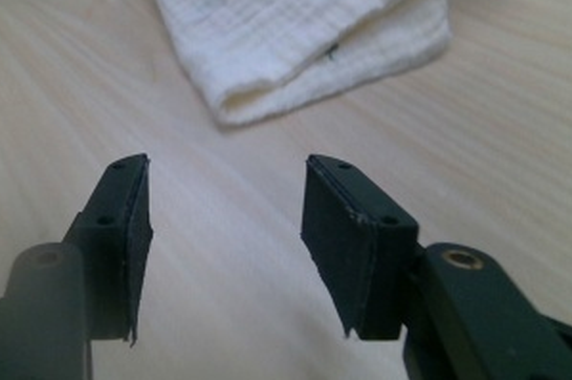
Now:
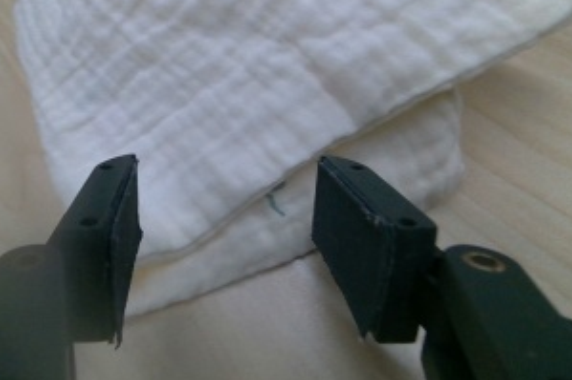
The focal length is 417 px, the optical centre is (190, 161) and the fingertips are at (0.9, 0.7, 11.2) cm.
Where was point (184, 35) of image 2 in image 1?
out of view
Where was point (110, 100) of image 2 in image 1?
[221, 4]
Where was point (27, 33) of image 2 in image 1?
out of view
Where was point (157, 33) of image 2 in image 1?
out of view
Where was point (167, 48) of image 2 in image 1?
out of view
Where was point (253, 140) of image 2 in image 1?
[319, 18]
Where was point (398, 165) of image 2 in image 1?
[409, 32]
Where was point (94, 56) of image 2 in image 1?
out of view
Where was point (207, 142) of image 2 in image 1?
[287, 24]
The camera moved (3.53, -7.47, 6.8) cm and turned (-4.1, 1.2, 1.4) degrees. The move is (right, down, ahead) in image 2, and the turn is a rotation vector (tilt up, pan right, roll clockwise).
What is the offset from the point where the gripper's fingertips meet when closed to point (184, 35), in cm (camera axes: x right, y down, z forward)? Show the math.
In image 1: out of view, so can't triangulate
Depth by eye: about 12.5 cm
Right of the camera = (x - centre x) * depth / focal length = (184 - 190) * 12.5 / 417 = -0.2 cm
Down from the camera = (y - centre y) * depth / focal length = (35 - 161) * 12.5 / 417 = -3.8 cm
From the fingertips = (right, down, depth) - fingertips = (-0.2, -3.8, 12.5) - (0.9, 0.7, 11.2) = (-1.1, -4.5, 1.3) cm
Would the fingertips close on that exact spot? no
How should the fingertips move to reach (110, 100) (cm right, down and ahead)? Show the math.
In image 1: (221, 4)
Lens distortion: small
Corrected for the turn = (221, 4) rotated by (4.1, -1.2, -1.4) degrees = (209, -31)
Shift in y = -31 - 100 = -131 px
Pixels from centre = -31 - 161 = -192 px
Depth = (focal length * move down - pixels from centre * move ahead) / shift = (417 * (-7.47) - (-192) * 6.8) / (-131) = (-3114.99 - (-1305.6)) / (-131) = -1809.39 / (-131) = 13.8 cm
Right of the camera = (x - centre x) * depth / focal length = (110 - 190) * 13.8 / 417 = -2.6 cm
Down from the camera = (y - centre y) * depth / focal length = (100 - 161) * 13.8 / 417 = -2.0 cm
From the fingertips = (right, down, depth) - fingertips = (-2.6, -2.0, 13.8) - (0.9, 0.7, 11.2) = (-3.5, -2.7, 2.6) cm
Would the fingertips close on that exact spot? no
